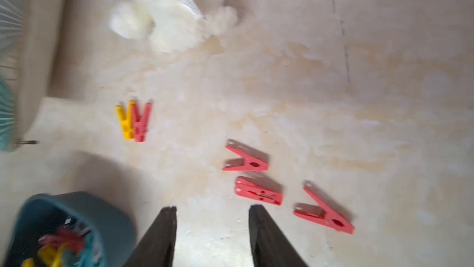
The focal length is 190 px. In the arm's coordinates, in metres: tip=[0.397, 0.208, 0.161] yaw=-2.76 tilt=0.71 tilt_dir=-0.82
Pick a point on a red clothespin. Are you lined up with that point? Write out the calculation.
Red clothespin: at (248, 189)
Going straight down, the gripper lands at: (248, 184)
Gap right in the image ≈ 0.001 m
Gap up in the image ≈ -0.006 m
Image right, in the arm's axes = (cos(yaw), sin(yaw)) = (cos(-2.76), sin(-2.76)) = (-0.928, -0.372)
Image up, in the arm's axes = (-sin(yaw), cos(yaw)) = (0.372, -0.928)
Move = gap right · image right + gap up · image up = 0.001 · (-0.928, -0.372) + (-0.006) · (0.372, -0.928) = (-0.003, 0.005) m
Target = tip + move = (0.397, 0.208) + (-0.003, 0.005) = (0.394, 0.213) m
Distance to move = √((-0.003)² + 0.005²) = 0.006 m
Lined up (within 0.02 m)? 0.006 < 0.02, so yes
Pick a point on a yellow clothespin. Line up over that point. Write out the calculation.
Yellow clothespin: at (124, 118)
Going straight down, the gripper lands at: (248, 184)
Gap right in the image ≈ -0.186 m
Gap up in the image ≈ 0.081 m
Image right, in the arm's axes = (cos(yaw), sin(yaw)) = (cos(-2.76), sin(-2.76)) = (-0.928, -0.372)
Image up, in the arm's axes = (-sin(yaw), cos(yaw)) = (0.372, -0.928)
Move = gap right · image right + gap up · image up = -0.186 · (-0.928, -0.372) + 0.081 · (0.372, -0.928) = (0.203, -0.006) m
Target = tip + move = (0.397, 0.208) + (0.203, -0.006) = (0.600, 0.202) m
Distance to move = √(0.203² + (-0.006)²) = 0.203 m
Lined up already (within 0.02 m)? 0.203 ≥ 0.02, so no
